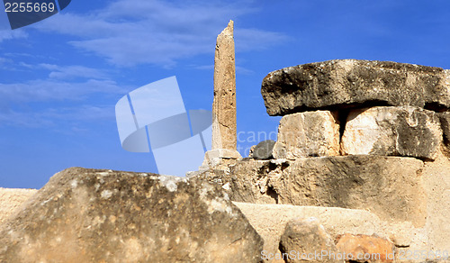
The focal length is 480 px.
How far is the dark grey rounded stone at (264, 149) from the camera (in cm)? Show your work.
Edges: (251, 150), (272, 150)
Actual span ≈ 22.6 cm
Span in the image = 272 − 251 = 21 px
Distance = focal length × actual span / span in the image = 480 × 22.6 / 21 = 516.6 cm
